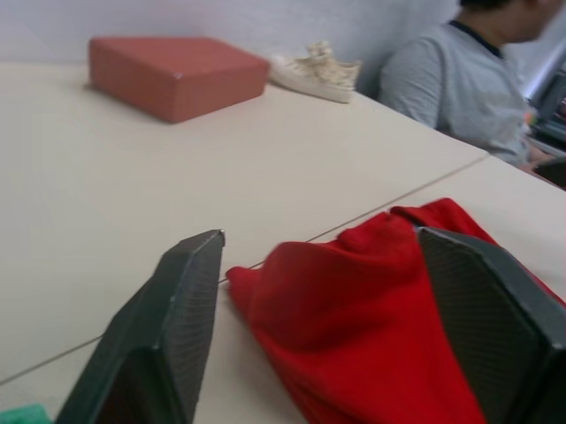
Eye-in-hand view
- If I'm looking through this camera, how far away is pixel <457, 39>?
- 83.2 centimetres
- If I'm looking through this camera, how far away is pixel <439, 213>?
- 31.8 centimetres
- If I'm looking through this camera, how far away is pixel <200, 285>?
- 7.7 centimetres
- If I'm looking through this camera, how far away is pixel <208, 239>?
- 8.8 centimetres
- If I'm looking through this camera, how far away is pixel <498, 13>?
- 82.3 centimetres
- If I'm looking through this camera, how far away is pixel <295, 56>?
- 64.7 centimetres
